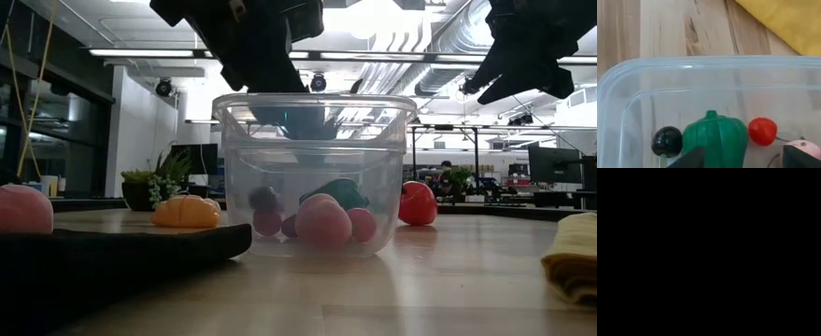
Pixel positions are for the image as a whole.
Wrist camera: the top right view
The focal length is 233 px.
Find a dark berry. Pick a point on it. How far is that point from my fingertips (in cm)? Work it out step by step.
Where the fingertips would meet: pixel (748, 157), depth: about 11.0 cm
Dark berry: pixel (667, 139), depth: about 17.7 cm
Ahead = object depth - fingertip depth = 17.7 - 11.0 = 6.7 cm
Right of the fingertips: about -5.6 cm
Down from the fingertips: about -0.2 cm
Total distance = sqrt(ahead^2 + right^2 + down^2) = sqrt(6.7^2 + (-5.6)^2 + (-0.2)^2) = 8.7 cm
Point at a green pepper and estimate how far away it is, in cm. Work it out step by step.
Position in the image: (715, 150)
Edge pixels: (682, 144), (743, 156)
Apparent size = sqrt((743 - 682)^2 + (156 - 144)^2) = 62 px
True size: about 4.5 cm
Depth = focal length * true size / apparent size = 233 * 4.5 / 62 = 16.9 cm
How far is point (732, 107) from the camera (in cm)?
21.7
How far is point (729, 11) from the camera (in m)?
0.256
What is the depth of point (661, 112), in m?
0.205
